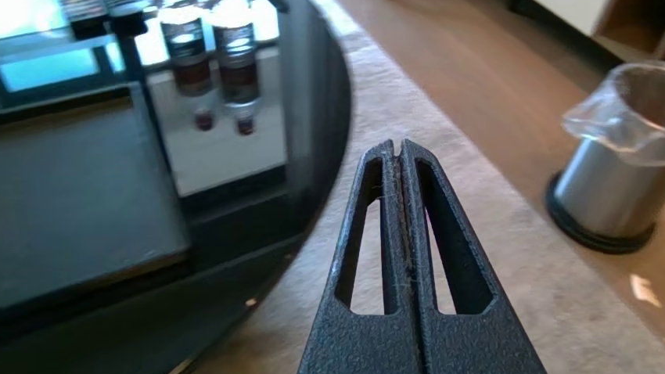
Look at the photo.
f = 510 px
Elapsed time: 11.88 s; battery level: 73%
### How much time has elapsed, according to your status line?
The elapsed time is 11.88 s.

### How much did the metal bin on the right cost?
I can't tell what the bin cost from a photo.

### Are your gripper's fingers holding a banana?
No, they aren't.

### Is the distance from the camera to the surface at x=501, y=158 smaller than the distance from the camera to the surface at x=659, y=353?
nope

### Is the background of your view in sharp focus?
No, the background looks soft and blurry.

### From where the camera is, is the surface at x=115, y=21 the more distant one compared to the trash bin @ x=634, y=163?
nope

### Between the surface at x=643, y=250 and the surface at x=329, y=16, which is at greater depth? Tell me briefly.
The farther one is the surface at x=329, y=16.

